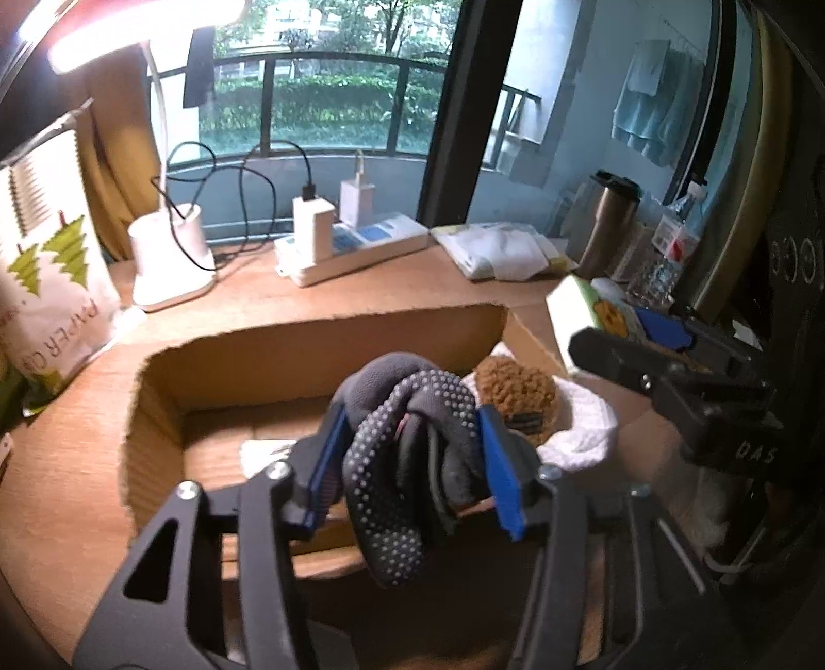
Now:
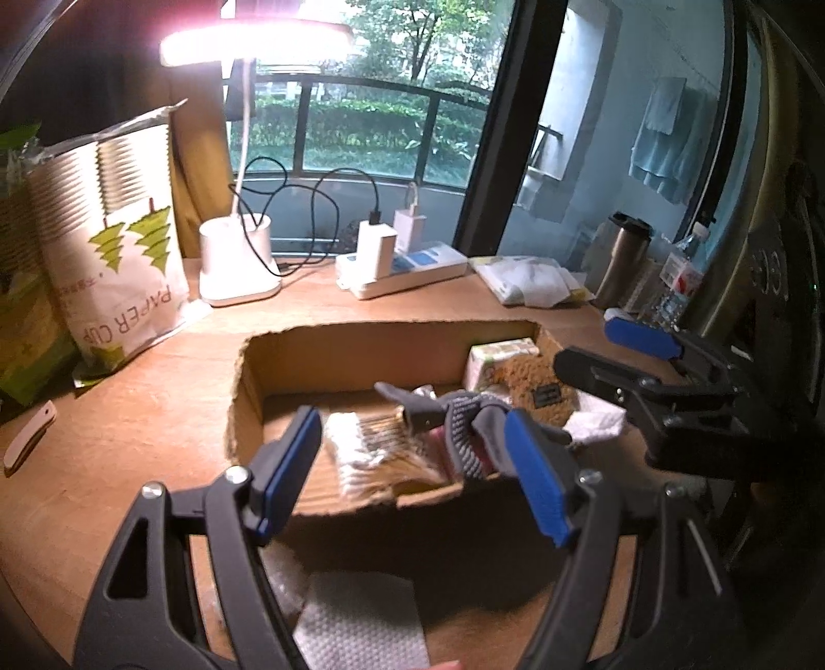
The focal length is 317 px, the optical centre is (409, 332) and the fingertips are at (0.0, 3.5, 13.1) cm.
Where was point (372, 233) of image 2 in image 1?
[307, 210]
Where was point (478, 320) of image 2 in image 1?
[424, 309]
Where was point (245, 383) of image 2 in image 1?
[147, 410]
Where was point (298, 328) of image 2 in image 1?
[201, 339]
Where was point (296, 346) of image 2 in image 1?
[207, 358]
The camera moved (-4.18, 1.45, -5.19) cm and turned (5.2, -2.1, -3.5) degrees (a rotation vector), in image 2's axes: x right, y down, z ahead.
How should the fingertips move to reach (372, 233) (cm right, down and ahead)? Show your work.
Same point in image 1: (307, 210)
Lens distortion: too large to triangulate
Depth ≈ 34.6 cm
Right of the camera ≈ -4.1 cm
Down from the camera ≈ -11.2 cm
Offset = (right, down, depth) - fingertips = (-4.1, -11.2, 34.6) - (0.0, 3.5, 13.1) = (-4.1, -14.7, 21.5) cm
If I closed now, would that point be between the fingertips? no
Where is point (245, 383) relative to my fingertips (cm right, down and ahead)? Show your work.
Same point in image 1: (147, 410)
Lens distortion: too large to triangulate
Depth ≈ 18.7 cm
Right of the camera ≈ -10.8 cm
Down from the camera ≈ 3.4 cm
Offset = (right, down, depth) - fingertips = (-10.8, 3.4, 18.7) - (0.0, 3.5, 13.1) = (-10.8, -0.1, 5.6) cm
If I closed now, would that point be between the fingertips? no
